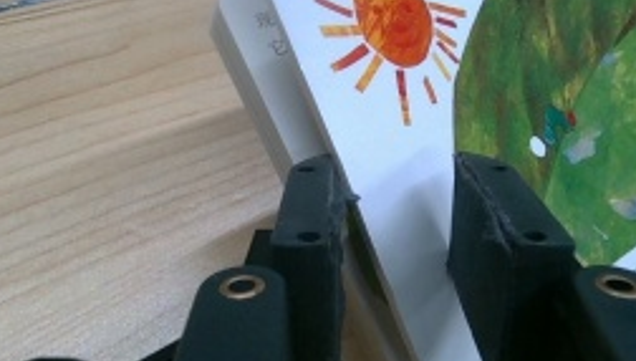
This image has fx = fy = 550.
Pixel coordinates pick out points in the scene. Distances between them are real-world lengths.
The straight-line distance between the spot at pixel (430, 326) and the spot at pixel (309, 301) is 1.3 inches.
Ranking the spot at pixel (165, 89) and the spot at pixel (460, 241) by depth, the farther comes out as the spot at pixel (165, 89).
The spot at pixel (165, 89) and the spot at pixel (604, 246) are 5.7 inches apart.
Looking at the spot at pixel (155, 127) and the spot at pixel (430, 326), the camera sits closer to the spot at pixel (430, 326).
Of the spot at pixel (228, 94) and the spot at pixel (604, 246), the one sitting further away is the spot at pixel (228, 94).
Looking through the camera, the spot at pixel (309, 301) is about 2.9 inches away.
